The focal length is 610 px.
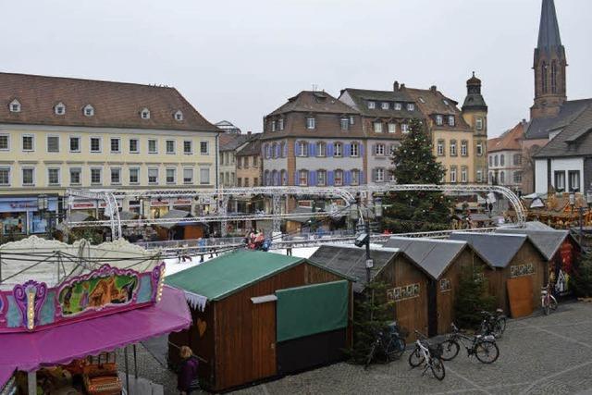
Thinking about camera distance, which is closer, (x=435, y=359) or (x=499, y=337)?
(x=435, y=359)

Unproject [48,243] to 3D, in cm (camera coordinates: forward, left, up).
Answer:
(1248, 504, -94)

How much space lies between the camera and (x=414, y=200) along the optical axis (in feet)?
130

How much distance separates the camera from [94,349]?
10.4 metres

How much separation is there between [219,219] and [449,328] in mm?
16494

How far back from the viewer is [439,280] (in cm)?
1853

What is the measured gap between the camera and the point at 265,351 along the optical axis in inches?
565

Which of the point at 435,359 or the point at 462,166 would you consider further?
the point at 462,166

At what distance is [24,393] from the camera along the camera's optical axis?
37.1ft

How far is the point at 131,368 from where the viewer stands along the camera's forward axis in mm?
15391

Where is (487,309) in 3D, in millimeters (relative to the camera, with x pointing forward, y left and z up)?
(18766, -5847, -3426)

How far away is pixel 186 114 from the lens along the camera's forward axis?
53.6 m

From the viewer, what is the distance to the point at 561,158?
4338 centimetres

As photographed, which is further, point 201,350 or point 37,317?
point 201,350

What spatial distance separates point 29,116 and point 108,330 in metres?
39.8

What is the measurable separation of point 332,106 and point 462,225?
24034 mm

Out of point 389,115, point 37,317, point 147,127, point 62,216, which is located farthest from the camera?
point 389,115

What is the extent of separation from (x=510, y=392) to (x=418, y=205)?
26270 millimetres

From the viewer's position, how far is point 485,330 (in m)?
16.9

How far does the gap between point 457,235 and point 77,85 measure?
124ft

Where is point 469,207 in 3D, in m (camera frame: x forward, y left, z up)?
(61.28, -17.34, -1.02)

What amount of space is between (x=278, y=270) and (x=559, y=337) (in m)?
9.06

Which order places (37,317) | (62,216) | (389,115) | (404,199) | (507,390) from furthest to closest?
(389,115), (404,199), (62,216), (507,390), (37,317)
